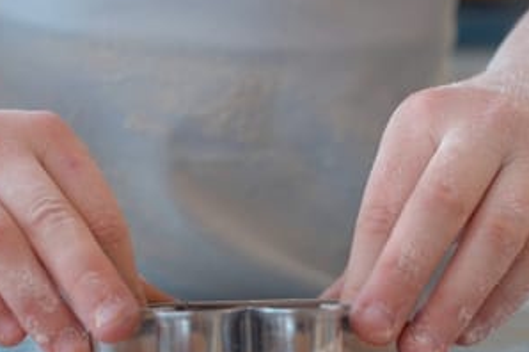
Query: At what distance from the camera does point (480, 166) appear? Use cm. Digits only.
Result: 57.0
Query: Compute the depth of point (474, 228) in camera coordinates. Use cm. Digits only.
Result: 57.4
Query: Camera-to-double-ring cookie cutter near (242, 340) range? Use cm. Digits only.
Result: 55.9
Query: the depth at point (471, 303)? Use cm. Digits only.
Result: 57.2
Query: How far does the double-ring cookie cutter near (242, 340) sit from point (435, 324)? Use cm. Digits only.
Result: 5.8
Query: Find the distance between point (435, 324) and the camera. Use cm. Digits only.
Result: 57.0
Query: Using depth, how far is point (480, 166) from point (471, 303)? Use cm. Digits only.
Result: 4.0
